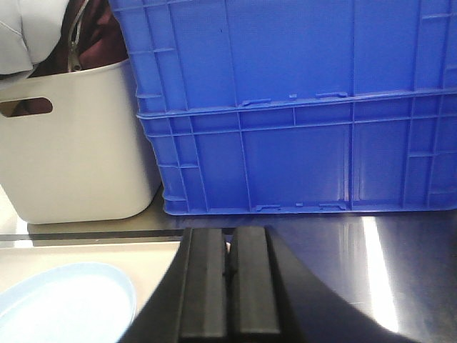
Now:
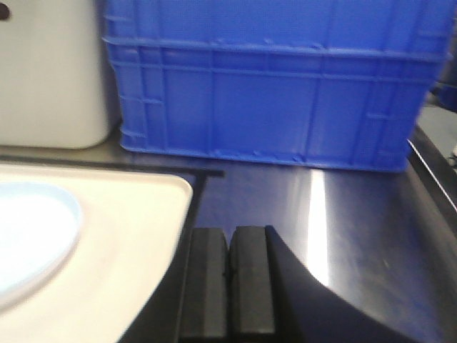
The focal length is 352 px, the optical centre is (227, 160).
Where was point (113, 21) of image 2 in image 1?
[144, 99]
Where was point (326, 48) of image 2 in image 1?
[352, 95]
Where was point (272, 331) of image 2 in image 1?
on the gripper
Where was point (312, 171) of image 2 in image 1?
[361, 218]
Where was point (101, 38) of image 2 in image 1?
[135, 115]
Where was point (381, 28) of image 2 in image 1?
[407, 67]
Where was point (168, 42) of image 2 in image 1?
[197, 111]
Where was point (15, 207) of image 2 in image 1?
[70, 287]
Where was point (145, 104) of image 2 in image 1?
[182, 170]
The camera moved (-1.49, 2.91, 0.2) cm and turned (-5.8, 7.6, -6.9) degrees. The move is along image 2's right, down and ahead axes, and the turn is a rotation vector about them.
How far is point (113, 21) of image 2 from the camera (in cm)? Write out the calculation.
Same point in image 1: (144, 99)
Lens distortion: small
Without the rotation = (144, 99) rotated by (5.8, -7.6, 6.9) degrees = (101, 45)
Shift in y = 45 − 21 = 24 px
Pixels from centre = 45 − 160 = -115 px
Depth = (focal length × move down − pixels from centre × move ahead) ÷ shift = (352 × 2.91 − (-115) × 0.2) ÷ 24 = (1024.32 − (-23)) ÷ 24 = 1047.32 ÷ 24 = 43.6 cm
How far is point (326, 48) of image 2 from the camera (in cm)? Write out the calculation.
Same point in image 1: (352, 95)
Lens distortion: small
Without the rotation = (352, 95) rotated by (5.8, -7.6, 6.9) degrees = (312, 73)
Shift in y = 73 − 48 = 25 px
Pixels from centre = 73 − 160 = -87 px
Depth = (focal length × move down − pixels from centre × move ahead) ÷ shift = (352 × 2.91 − (-87) × 0.2) ÷ 25 = (1024.32 − (-17.4)) ÷ 25 = 1041.72 ÷ 25 = 41.7 cm
